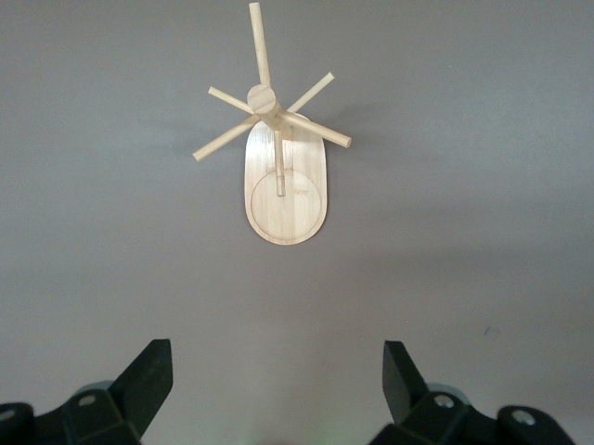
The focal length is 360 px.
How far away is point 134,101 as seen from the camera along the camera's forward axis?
59.3cm

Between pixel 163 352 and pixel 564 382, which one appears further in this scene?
pixel 564 382

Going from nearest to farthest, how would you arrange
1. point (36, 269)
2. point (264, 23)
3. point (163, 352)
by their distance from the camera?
point (163, 352) < point (264, 23) < point (36, 269)

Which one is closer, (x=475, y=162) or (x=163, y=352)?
(x=163, y=352)

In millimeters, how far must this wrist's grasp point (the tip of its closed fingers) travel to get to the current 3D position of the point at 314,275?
468

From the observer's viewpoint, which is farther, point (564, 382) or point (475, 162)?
point (564, 382)

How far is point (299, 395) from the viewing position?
2.189 feet

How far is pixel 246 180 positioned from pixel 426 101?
0.320m

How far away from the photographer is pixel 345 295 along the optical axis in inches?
24.98

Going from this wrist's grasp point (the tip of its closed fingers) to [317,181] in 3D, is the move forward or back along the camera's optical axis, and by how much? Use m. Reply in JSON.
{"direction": "forward", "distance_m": 0.430}

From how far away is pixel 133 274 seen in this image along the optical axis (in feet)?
2.100

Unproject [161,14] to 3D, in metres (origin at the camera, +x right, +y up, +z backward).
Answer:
(-0.222, 0.340, -0.570)

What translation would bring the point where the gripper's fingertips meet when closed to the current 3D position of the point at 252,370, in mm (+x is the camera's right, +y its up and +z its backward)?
(-77, -204, -498)

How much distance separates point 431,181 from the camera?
1.966ft

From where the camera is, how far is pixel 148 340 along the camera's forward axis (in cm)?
65.9

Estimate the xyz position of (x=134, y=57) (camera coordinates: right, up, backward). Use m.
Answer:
(-0.271, 0.275, -0.582)

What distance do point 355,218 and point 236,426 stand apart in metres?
0.457

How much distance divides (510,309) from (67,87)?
84.8 cm

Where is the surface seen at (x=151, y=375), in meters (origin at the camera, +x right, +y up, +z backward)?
(-0.054, -0.054, -0.130)

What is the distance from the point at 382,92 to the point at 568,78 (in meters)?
0.294

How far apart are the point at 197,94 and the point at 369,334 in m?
0.509

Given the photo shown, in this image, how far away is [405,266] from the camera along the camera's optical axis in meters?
0.623

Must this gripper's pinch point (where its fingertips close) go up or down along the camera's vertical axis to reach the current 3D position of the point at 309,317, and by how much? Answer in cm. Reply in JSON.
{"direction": "down", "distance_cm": 10.1}

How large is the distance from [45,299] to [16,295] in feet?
0.174

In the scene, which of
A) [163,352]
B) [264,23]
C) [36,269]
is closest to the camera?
[163,352]

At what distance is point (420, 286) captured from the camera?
62.8 cm

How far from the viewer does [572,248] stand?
61.0 centimetres
